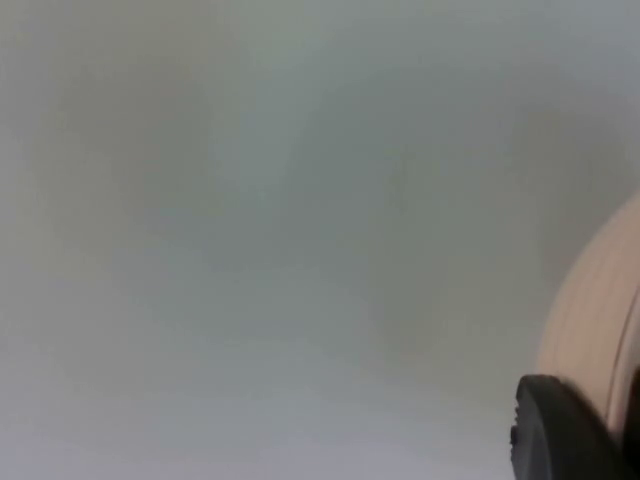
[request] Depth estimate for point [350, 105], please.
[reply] 23.7 cm
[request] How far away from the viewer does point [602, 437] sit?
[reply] 9.2 cm
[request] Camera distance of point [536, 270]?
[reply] 24.2 cm
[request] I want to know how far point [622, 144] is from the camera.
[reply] 25.1 cm
